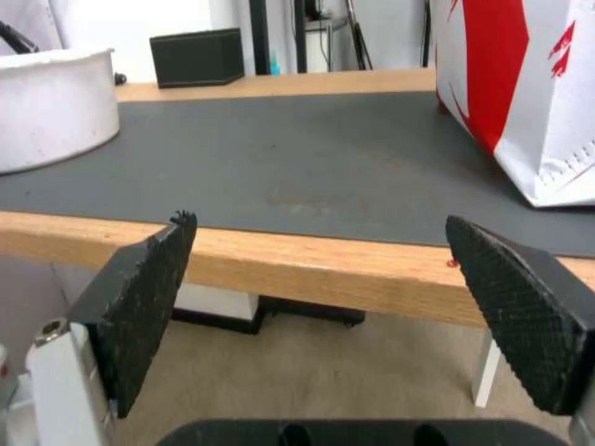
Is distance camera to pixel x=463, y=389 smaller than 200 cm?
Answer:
yes
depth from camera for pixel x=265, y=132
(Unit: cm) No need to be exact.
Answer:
44
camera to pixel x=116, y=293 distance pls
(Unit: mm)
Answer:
80
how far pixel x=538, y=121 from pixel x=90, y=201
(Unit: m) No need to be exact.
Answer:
0.41
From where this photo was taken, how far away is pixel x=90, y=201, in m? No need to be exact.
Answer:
0.33
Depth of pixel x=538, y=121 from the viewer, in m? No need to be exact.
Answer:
0.21
